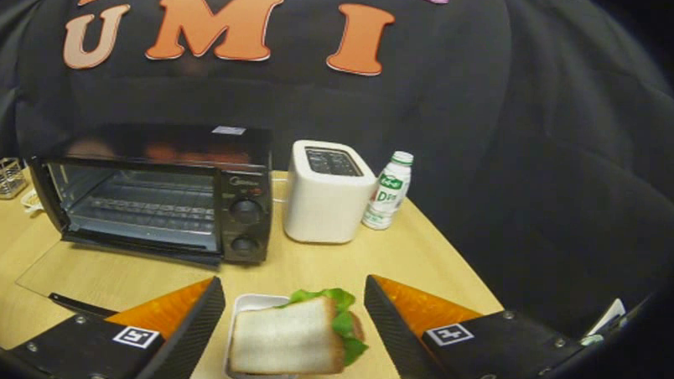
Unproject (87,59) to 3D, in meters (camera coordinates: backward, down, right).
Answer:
(-0.532, -0.534, -0.834)

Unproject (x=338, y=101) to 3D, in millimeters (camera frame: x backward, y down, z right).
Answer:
(-787, -304, 10)

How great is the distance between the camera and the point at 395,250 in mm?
503

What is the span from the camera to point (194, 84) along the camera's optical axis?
2.245 ft

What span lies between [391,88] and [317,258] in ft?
2.074

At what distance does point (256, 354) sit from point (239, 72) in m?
0.781

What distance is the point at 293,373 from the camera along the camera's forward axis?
174 mm

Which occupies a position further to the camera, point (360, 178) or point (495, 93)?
point (495, 93)

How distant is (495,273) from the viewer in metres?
0.842

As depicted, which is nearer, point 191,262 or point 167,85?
point 191,262

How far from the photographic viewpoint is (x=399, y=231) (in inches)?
22.47

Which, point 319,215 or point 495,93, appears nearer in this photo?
point 319,215

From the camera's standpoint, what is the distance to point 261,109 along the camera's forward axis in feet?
2.507

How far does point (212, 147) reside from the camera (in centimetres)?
34.3

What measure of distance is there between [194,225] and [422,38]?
2.837 ft

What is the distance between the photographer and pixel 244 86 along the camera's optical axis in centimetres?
72.0

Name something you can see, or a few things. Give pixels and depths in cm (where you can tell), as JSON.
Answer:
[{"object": "little wire holder", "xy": [6, 177]}, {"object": "white pop-up toaster", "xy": [326, 194], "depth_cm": 41.2}, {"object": "small white dish", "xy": [253, 304], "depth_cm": 31.8}, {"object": "wooden table", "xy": [330, 269], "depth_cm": 42.6}, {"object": "black toaster oven", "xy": [163, 198], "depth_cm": 44.8}]

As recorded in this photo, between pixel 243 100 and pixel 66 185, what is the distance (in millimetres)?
572
